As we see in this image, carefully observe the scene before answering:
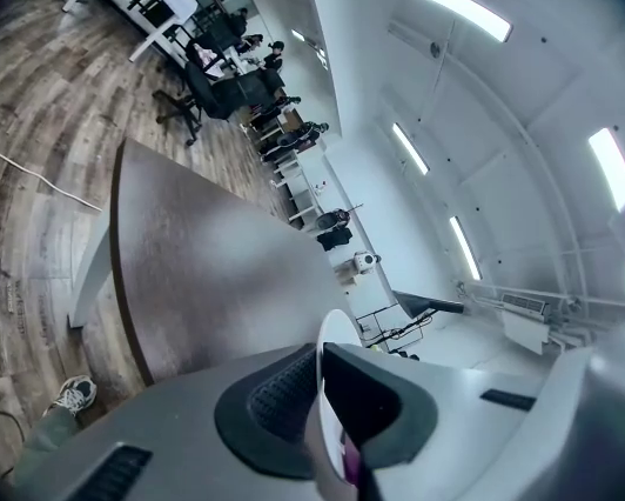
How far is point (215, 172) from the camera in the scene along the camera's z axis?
180.9 centimetres

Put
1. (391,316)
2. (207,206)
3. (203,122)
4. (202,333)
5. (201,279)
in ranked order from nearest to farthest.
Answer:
(202,333)
(201,279)
(207,206)
(203,122)
(391,316)

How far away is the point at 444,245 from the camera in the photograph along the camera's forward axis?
12.462 feet

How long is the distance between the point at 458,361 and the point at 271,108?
22.711 ft

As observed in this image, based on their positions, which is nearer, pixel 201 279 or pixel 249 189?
pixel 201 279

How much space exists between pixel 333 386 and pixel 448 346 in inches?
172.73

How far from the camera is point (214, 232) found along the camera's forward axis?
0.806 feet

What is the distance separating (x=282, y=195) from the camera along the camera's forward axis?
13.974 ft

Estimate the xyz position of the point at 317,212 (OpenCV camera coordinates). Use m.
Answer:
(0.122, -0.897, 4.114)

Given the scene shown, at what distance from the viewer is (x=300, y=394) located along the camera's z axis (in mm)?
80

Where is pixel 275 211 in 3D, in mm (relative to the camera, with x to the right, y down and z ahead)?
(-696, -744, 3279)

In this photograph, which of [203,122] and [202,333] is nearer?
[202,333]

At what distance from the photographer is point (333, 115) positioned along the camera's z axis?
4.234 meters

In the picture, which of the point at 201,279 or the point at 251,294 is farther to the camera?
the point at 251,294

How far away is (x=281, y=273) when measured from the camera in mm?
416

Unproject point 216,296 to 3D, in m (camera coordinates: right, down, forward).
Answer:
(-0.116, 0.056, 0.197)

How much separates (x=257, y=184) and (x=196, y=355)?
3244 millimetres

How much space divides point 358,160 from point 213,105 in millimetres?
3986

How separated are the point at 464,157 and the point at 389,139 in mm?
2226

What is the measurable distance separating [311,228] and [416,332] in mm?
3409

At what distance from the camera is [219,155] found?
2.021m

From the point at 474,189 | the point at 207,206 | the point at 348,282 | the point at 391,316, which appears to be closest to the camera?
the point at 207,206

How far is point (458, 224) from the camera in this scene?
2546 mm
